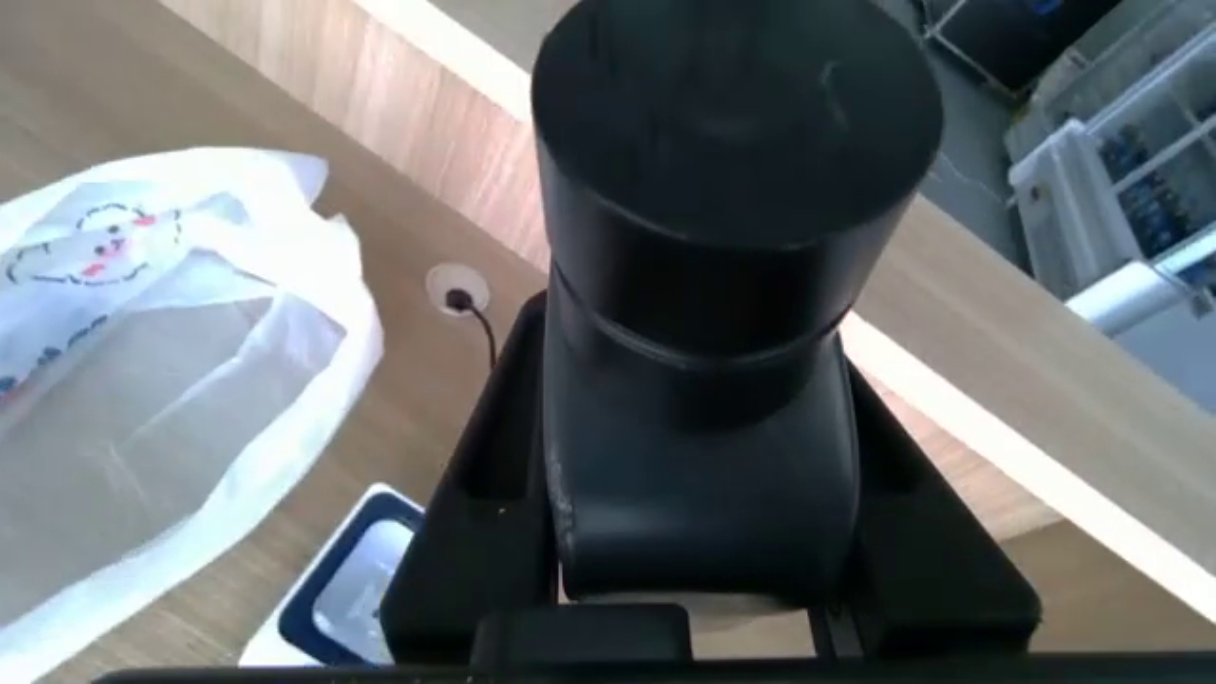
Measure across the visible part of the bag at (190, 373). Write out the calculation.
True size ≈ 21.2 cm
Edges: (190, 151), (190, 574)
Size in pixels = 574 - 151 = 423 px
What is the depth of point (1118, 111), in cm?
267.7
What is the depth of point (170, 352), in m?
0.374
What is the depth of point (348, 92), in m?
0.490
